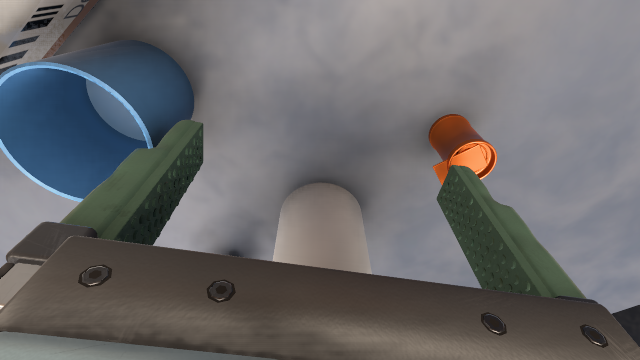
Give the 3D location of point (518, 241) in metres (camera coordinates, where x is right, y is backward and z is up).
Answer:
(0.064, -0.109, -0.020)

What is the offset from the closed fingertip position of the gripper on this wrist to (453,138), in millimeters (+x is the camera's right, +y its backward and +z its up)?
(64, -17, 13)

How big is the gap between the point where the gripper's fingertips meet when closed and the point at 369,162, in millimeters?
60

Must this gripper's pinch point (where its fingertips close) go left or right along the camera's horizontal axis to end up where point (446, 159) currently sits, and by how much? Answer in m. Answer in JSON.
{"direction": "right", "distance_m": 0.059}

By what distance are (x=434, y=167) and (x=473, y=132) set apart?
2.7cm

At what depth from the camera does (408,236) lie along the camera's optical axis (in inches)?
9.36

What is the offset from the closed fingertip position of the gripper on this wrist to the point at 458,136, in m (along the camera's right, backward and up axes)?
(0.066, -0.016, 0.014)

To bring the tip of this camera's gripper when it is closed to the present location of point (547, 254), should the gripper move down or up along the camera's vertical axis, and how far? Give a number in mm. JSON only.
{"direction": "down", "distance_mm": 31}

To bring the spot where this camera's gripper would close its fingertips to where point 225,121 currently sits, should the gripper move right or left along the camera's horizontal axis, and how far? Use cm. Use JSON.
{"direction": "left", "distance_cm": 5.8}

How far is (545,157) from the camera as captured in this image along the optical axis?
20.4 cm

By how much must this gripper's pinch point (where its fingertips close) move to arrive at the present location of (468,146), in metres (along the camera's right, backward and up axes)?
(0.069, -0.012, 0.009)

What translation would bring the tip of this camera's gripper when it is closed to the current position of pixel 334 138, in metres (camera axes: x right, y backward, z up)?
(0.005, -0.044, 0.017)

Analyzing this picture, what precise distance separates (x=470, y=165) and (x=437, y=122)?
0.03 m

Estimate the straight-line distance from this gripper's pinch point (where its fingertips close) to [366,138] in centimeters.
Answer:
5.3

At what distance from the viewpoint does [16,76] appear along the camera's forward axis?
120mm

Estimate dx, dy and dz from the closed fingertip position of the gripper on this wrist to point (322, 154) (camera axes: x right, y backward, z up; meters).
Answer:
(-0.002, -0.050, 0.008)

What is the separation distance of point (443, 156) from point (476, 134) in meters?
0.02

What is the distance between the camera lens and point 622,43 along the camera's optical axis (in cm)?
16.9

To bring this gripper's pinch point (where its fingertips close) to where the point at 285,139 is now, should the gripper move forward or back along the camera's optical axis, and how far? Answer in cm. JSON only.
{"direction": "forward", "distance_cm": 4.5}

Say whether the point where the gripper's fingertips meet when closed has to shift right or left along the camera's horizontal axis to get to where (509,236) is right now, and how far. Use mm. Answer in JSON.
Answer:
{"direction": "right", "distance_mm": 60}
